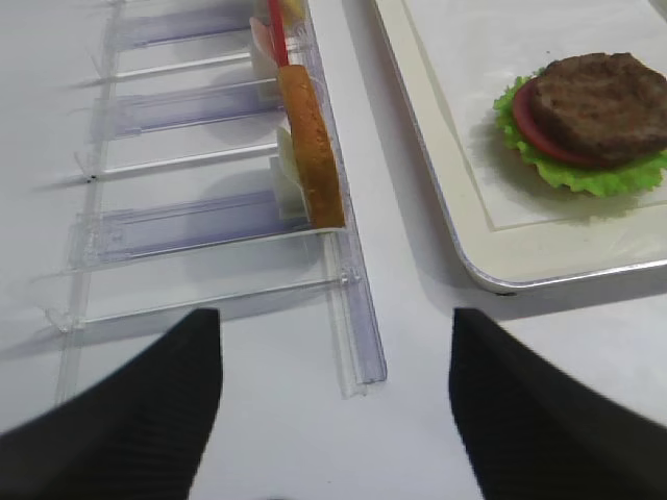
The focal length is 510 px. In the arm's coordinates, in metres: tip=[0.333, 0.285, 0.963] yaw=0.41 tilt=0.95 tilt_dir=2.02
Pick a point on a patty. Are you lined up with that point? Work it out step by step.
Patty: at (598, 103)
Where the gripper would land if lowered vertically: (351, 458)
Offset right in the picture ≈ 0.161 m
Offset up in the picture ≈ 0.198 m
Picture right, in the arm's axes = (cos(yaw), sin(yaw)) = (cos(0.41), sin(0.41)) = (0.917, 0.399)
Picture up, in the arm's axes = (-sin(yaw), cos(yaw)) = (-0.399, 0.917)
Move = offset right * picture right + offset up * picture up = 0.161 * (0.917, 0.399) + 0.198 * (-0.399, 0.917) = (0.069, 0.246) m
New position = tip + move = (0.333, 0.285) + (0.069, 0.246) = (0.402, 0.531) m
Distance to move = sqrt(0.069^2 + 0.246^2) = 0.255 m
Lined up (within 0.02 m)? 0.255 >= 0.02, so no
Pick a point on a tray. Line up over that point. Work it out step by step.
Tray: at (532, 255)
Where the gripper would land if lowered vertically: (351, 458)
Offset right in the picture ≈ 0.112 m
Offset up in the picture ≈ 0.110 m
Picture right, in the arm's axes = (cos(yaw), sin(yaw)) = (cos(0.41), sin(0.41)) = (0.917, 0.399)
Picture up, in the arm's axes = (-sin(yaw), cos(yaw)) = (-0.399, 0.917)
Move = offset right * picture right + offset up * picture up = 0.112 * (0.917, 0.399) + 0.110 * (-0.399, 0.917) = (0.059, 0.146) m
New position = tip + move = (0.333, 0.285) + (0.059, 0.146) = (0.392, 0.431) m
Distance to move = sqrt(0.059^2 + 0.146^2) = 0.157 m
Lined up already (within 0.02 m)? 0.157 >= 0.02, so no
